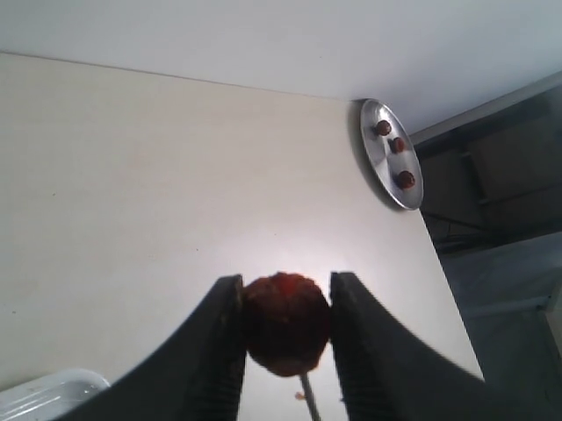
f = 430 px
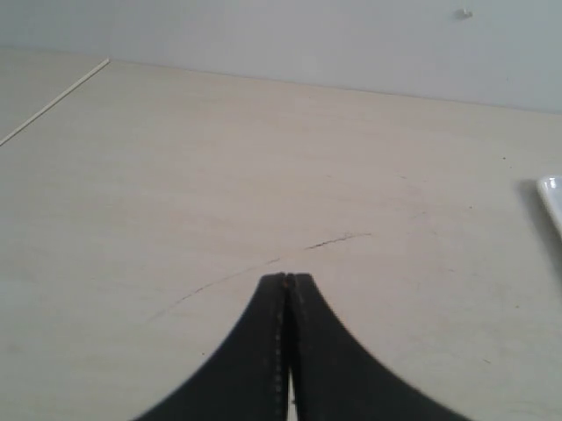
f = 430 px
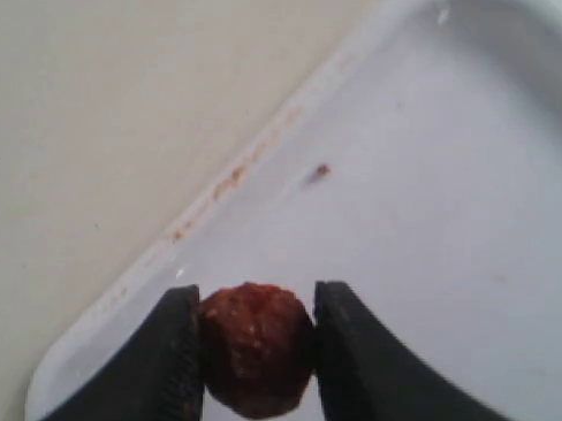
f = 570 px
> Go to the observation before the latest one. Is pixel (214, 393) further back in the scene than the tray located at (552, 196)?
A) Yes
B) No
B
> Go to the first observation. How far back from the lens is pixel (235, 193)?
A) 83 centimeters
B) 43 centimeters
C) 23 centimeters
B
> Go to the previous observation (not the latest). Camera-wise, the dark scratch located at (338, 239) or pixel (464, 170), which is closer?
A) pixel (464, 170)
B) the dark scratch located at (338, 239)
B
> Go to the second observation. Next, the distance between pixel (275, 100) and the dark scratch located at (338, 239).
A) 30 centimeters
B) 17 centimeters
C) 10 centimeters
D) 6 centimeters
A
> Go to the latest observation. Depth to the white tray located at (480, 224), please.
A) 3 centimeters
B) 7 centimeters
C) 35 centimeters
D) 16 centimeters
D
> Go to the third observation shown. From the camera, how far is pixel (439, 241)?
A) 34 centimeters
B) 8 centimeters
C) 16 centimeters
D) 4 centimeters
C
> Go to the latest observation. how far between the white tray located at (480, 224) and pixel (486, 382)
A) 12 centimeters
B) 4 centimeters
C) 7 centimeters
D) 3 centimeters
B
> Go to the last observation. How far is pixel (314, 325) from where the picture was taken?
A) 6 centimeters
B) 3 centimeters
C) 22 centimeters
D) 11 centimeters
D
